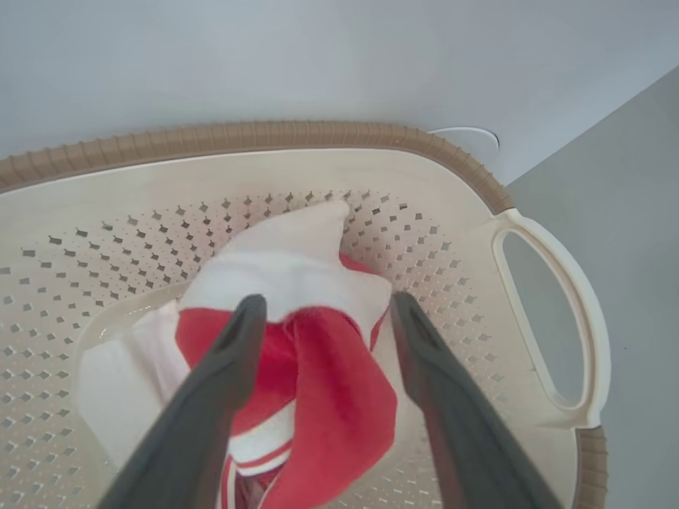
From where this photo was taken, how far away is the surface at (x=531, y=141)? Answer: 0.202 meters.
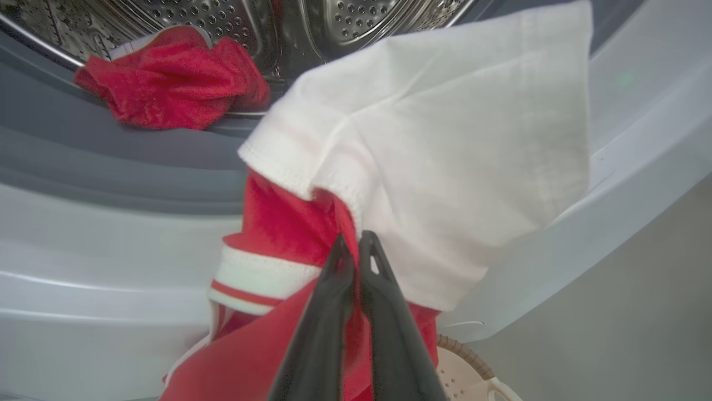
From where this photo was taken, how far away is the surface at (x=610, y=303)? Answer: 0.456 meters.
